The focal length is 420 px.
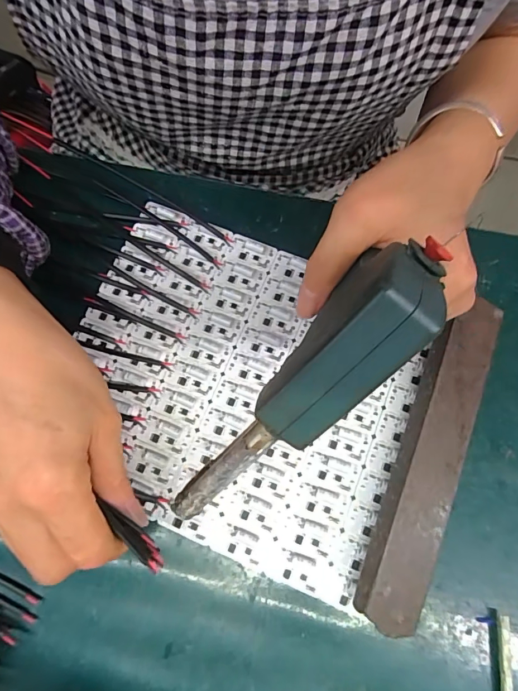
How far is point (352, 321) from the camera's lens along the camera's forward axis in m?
0.150

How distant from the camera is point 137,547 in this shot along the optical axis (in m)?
0.204

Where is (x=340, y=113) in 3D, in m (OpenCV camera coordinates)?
(0.052, -0.146, 0.266)

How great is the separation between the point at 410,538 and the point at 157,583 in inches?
5.82

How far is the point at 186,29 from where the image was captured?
7.88 inches

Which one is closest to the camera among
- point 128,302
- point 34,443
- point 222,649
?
point 34,443

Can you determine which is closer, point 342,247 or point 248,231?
point 342,247

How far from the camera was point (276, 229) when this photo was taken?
0.309 m

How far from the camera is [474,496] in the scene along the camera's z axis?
0.848ft

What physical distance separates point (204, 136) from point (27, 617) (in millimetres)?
323

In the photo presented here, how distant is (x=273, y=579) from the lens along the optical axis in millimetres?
247

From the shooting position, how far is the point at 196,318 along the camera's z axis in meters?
0.291

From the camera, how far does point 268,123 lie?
0.280 meters

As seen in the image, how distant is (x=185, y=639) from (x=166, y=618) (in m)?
0.015

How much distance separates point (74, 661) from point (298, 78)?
34.8 cm

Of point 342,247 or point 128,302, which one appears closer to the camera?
point 342,247

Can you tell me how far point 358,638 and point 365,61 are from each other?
31.9 cm

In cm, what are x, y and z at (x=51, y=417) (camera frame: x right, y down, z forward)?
(-9.3, 3.2, 18.9)

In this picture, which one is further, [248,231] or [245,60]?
[248,231]

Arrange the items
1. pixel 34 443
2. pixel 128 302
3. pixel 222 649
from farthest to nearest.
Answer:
pixel 128 302 → pixel 222 649 → pixel 34 443

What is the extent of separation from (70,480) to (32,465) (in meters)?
0.017

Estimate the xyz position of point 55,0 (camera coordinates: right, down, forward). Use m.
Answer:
(-0.103, -0.174, 0.213)

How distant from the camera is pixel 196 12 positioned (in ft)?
0.629
